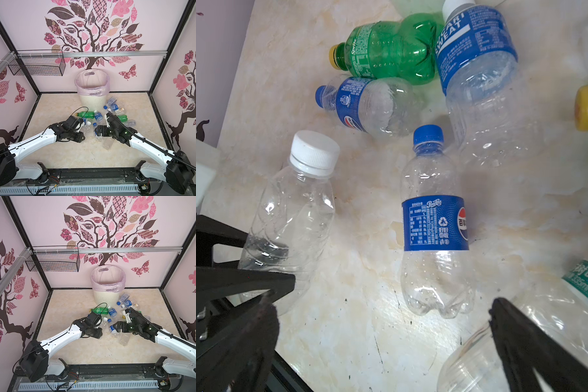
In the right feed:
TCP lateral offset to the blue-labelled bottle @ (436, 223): Right: 4.3 cm
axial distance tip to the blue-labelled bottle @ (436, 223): 8.3 cm
